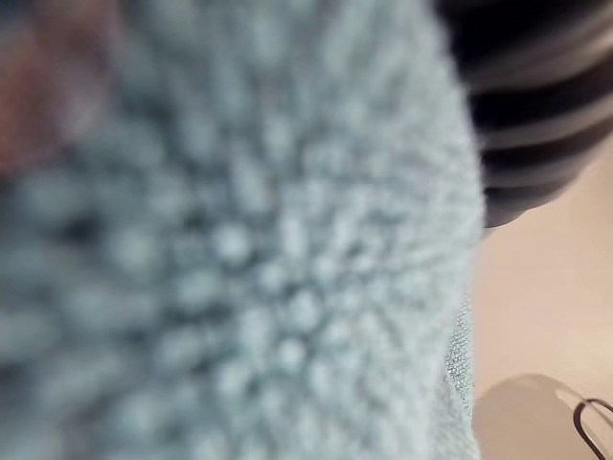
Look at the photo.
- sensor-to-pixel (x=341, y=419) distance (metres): 0.044
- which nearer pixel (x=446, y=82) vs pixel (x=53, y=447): pixel (x=53, y=447)
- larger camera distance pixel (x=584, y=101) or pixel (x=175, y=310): pixel (x=584, y=101)
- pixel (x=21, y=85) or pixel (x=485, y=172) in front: pixel (x=21, y=85)
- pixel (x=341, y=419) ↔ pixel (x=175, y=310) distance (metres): 0.030
